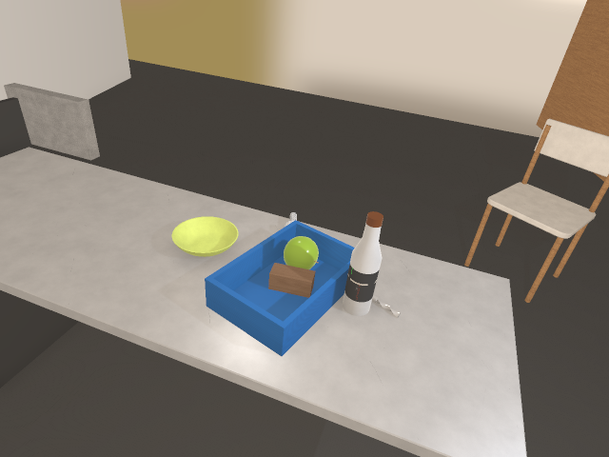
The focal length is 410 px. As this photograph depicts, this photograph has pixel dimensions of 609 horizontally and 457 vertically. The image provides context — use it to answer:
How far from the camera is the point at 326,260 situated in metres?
0.990

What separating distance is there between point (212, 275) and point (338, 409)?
345 millimetres

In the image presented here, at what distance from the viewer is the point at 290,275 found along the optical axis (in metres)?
0.876

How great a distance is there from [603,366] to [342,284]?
175.3 centimetres

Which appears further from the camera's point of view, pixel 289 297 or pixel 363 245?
pixel 289 297

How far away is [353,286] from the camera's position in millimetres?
822

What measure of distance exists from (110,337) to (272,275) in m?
1.258

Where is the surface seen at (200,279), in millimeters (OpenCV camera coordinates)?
(-234, 114, 910)

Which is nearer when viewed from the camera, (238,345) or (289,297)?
(238,345)

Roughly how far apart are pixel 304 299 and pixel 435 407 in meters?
0.330

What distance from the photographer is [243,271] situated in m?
0.886

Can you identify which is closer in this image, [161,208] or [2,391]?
[161,208]

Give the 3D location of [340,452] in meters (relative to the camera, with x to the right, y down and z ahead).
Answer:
(0.128, 0.802, 1.453)

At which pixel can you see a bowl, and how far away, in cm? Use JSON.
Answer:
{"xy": [205, 236], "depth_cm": 104.1}

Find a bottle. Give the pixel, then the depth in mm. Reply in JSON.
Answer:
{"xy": [363, 268], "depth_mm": 789}

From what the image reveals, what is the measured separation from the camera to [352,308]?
2.791 ft

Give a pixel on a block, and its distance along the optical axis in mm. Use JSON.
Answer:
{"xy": [291, 280], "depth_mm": 872}

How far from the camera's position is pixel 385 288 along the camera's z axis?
0.940m

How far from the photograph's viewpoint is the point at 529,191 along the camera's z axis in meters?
2.349

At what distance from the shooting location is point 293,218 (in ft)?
3.601
